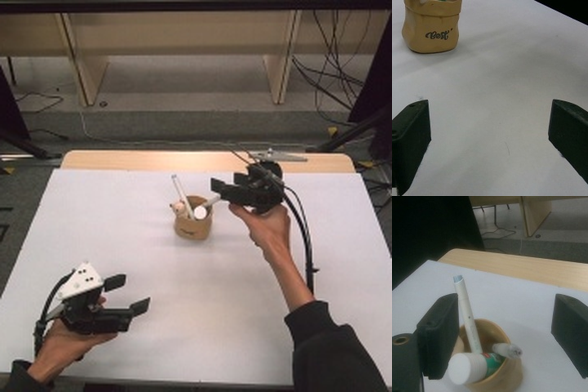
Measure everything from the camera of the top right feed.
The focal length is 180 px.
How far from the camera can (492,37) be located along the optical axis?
33.8cm

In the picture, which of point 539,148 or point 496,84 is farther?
point 496,84

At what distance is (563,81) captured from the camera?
0.289 metres

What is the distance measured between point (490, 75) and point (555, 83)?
0.103 m

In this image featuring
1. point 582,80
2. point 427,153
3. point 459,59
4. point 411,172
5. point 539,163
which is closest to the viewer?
point 411,172

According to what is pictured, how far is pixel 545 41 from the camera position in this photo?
378 mm

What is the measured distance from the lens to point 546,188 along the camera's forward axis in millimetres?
163

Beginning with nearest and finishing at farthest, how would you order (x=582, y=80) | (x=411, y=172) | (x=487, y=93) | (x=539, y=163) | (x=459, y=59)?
(x=411, y=172) < (x=539, y=163) < (x=487, y=93) < (x=459, y=59) < (x=582, y=80)

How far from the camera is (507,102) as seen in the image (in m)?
0.227

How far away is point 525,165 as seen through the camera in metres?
0.174

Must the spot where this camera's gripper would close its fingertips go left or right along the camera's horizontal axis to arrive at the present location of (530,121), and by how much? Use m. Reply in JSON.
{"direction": "right", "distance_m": 0.046}

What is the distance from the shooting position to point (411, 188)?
13.5cm

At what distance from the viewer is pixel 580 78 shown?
0.307m

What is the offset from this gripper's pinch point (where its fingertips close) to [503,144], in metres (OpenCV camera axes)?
(0.012, 0.042, 0.070)

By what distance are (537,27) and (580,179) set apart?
0.346 metres

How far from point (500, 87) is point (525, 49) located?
0.130 meters

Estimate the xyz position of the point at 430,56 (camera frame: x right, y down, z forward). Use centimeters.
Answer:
(-8.8, -6.1, 25.5)

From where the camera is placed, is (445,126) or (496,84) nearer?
(445,126)

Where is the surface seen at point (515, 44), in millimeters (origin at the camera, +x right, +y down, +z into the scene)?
(48, -102, 340)

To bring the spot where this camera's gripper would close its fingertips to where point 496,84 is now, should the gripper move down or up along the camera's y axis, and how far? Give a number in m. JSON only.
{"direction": "up", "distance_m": 0.025}

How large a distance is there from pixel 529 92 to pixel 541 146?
8.2cm

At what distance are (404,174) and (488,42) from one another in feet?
0.954

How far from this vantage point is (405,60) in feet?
0.777

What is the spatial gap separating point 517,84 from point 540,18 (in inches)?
11.54

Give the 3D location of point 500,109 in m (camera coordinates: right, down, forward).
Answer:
(0.012, 0.013, 0.216)

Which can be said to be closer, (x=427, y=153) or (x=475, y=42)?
(x=427, y=153)

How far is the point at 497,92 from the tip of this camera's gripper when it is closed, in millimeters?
123
